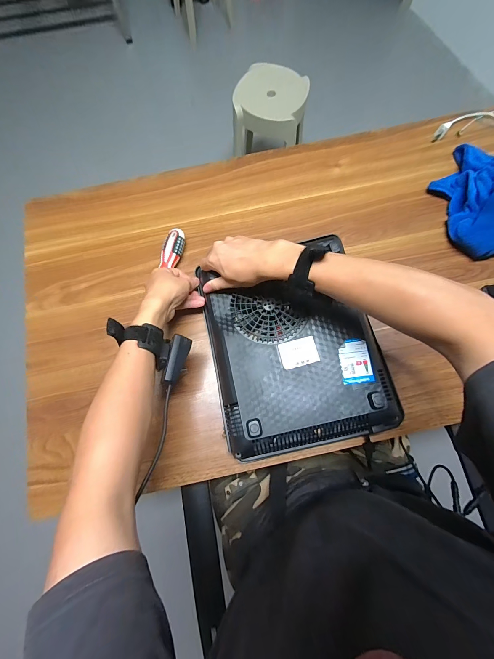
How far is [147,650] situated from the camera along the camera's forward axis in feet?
0.655

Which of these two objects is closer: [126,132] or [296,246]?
[296,246]

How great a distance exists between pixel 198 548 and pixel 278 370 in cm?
36.0

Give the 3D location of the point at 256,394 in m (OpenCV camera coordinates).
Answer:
(0.013, 0.097, 0.427)

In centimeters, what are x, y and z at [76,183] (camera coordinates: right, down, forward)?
(-125.9, -107.6, 213.0)

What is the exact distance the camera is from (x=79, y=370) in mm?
498

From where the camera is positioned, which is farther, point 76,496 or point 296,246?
point 296,246

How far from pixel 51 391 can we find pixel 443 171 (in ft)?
2.819

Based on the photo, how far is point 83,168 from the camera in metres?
2.125

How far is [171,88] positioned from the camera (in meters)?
1.933

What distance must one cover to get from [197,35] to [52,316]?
2134 mm

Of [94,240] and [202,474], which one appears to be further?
[94,240]

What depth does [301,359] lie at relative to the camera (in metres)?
0.438

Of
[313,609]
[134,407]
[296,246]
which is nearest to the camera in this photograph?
[313,609]

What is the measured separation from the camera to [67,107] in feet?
6.315

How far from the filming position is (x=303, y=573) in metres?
0.284

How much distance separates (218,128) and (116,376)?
2260 mm

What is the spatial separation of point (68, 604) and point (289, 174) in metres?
0.678

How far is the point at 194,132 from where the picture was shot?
6.823ft

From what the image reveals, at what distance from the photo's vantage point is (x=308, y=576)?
278 mm

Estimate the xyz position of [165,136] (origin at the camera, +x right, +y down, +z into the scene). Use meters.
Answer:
(-0.590, -1.406, 2.103)

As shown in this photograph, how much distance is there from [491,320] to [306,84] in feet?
3.808

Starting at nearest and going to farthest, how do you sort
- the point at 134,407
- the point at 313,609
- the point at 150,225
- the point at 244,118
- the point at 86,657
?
the point at 86,657, the point at 313,609, the point at 134,407, the point at 150,225, the point at 244,118
